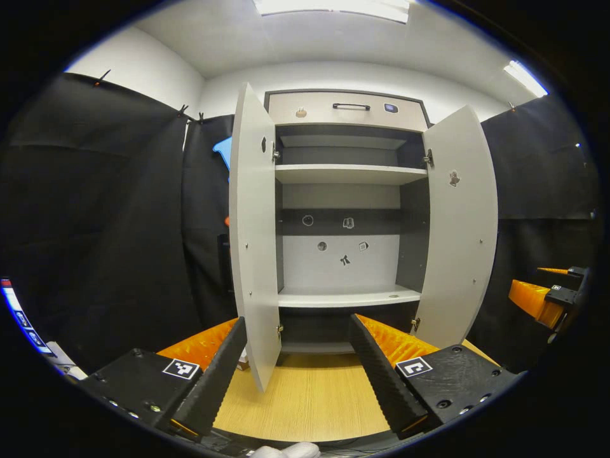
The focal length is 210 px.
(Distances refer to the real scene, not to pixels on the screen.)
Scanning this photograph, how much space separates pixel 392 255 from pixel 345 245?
8.00 inches

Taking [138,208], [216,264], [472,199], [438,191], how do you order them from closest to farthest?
[472,199] < [438,191] < [138,208] < [216,264]

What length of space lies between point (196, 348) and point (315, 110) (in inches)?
24.32

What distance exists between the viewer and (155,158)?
71.5cm

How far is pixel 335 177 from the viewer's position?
63.6 cm

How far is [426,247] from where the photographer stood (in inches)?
20.87

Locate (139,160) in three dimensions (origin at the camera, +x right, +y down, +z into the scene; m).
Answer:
(-0.745, -0.355, 0.640)

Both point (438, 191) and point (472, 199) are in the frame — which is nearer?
point (472, 199)

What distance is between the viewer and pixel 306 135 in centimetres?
59.8

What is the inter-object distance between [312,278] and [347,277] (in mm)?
144

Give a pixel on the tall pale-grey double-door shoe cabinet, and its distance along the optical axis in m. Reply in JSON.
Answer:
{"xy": [346, 111], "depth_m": 0.480}

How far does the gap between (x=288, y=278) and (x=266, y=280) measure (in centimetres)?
36.0

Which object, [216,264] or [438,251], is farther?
[216,264]

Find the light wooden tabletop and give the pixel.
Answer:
(309, 397)

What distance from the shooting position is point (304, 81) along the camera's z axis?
0.966m

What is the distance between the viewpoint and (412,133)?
19.09 inches

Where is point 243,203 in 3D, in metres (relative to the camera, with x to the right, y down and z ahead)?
(-0.100, -0.047, 0.314)

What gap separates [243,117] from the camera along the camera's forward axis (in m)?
0.285

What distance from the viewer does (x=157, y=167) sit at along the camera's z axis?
0.732 metres
